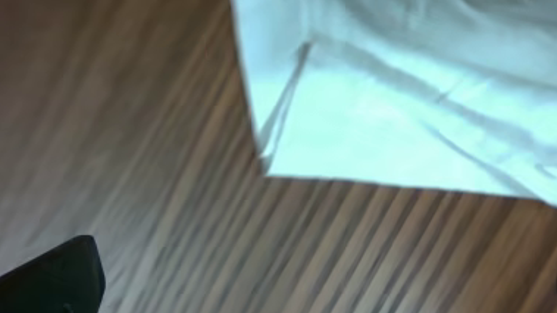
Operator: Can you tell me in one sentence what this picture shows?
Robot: A pale, wrinkled piece of fabric lies on a brown striped wood-look surface, with a black gripper tip showing at the lower left.
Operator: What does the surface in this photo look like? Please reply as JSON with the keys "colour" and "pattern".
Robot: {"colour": "brown", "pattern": "striped wood grain"}
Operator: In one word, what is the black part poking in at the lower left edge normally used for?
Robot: Gripping
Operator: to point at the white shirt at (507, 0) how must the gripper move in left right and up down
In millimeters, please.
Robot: right by 43, up by 41
